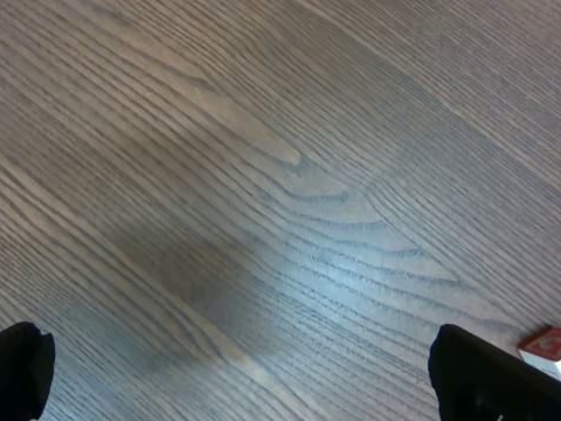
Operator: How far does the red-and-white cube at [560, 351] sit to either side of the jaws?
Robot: 198 millimeters to the right.
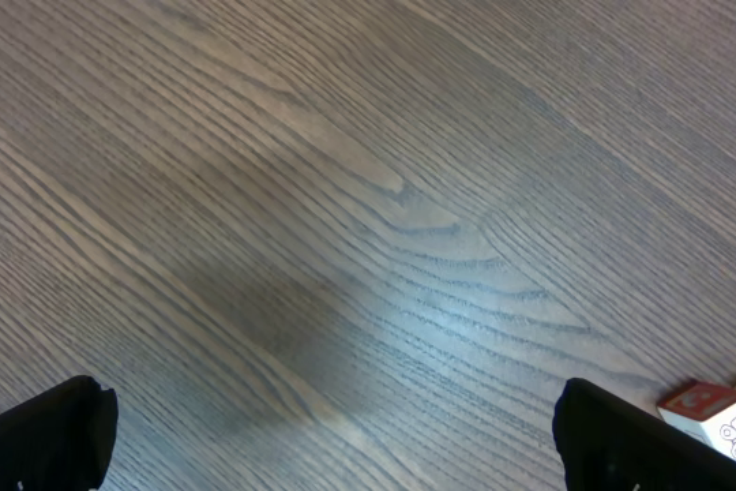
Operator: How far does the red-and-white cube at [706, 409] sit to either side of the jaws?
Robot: 198 millimeters to the right.
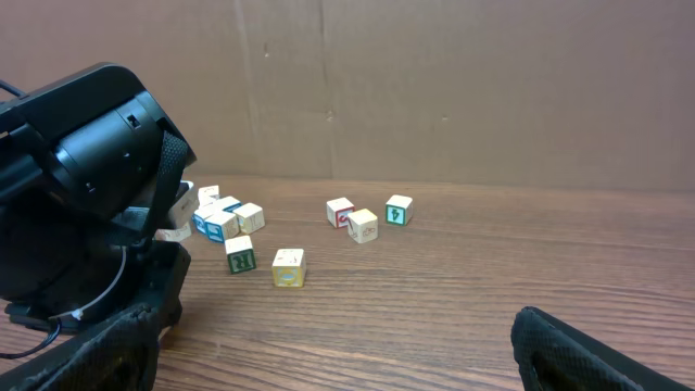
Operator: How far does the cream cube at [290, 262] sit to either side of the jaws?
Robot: 59 millimeters to the left.
